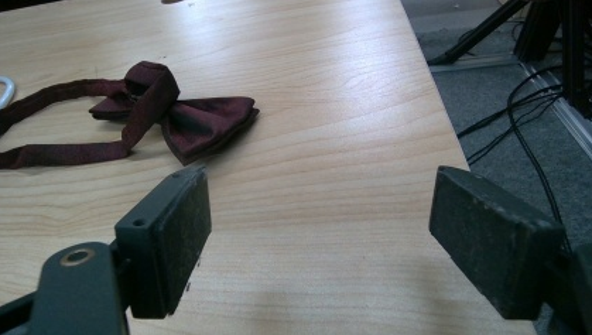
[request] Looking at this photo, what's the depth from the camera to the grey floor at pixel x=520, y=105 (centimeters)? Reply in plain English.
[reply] Seen from the camera, the grey floor at pixel x=520, y=105 lies at a depth of 107.1 centimeters.
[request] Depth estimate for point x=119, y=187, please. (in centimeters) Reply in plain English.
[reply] Point x=119, y=187 appears at a camera distance of 17.5 centimeters.
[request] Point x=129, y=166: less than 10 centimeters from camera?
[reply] No
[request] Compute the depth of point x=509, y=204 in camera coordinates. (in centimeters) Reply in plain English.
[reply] Point x=509, y=204 appears at a camera distance of 7.3 centimeters.
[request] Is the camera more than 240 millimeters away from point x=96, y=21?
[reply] Yes
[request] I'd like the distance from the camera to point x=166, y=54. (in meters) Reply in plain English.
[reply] Point x=166, y=54 sits 0.281 meters from the camera.
